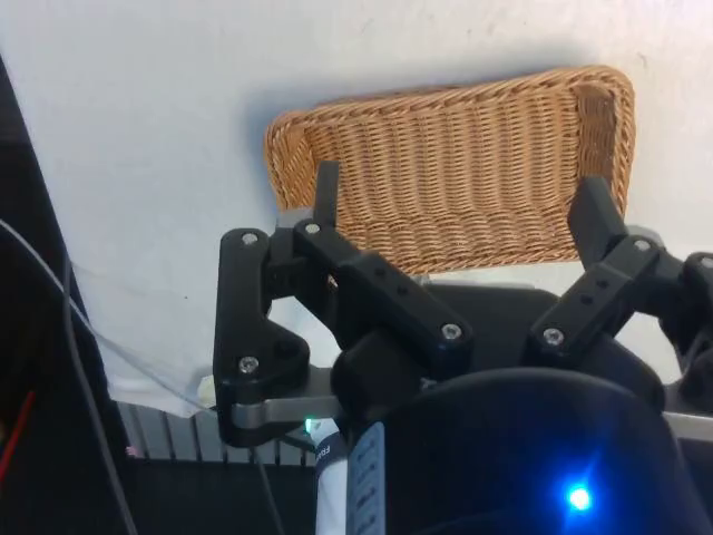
### Find the real distance, not the image one, between the basket near column 446, row 146 and point column 68, row 246. Report lengths in mm. Answer in a sentence.
That's roughly 417 mm.

### Distance from point column 525, row 127 to point column 139, row 275? Report lengths in mm. Answer in a sentence.
It's about 443 mm.

### Is the distance from the camera to point column 68, row 246 greater than the distance to point column 528, row 44? True or false?
true

### Compute the depth of the basket near column 446, row 146 in camera coordinates. Report lengths in mm. Tell me briefly.
Estimated at 615 mm.

### how far away is point column 419, row 270 from point column 543, row 184
Report lengths in mm. Answer in a sentence.
They're about 142 mm apart.

### Could you tell me how far apart point column 528, row 44 and point column 386, row 176 really are? Report lengths in mm. Tell me briefly.
169 mm

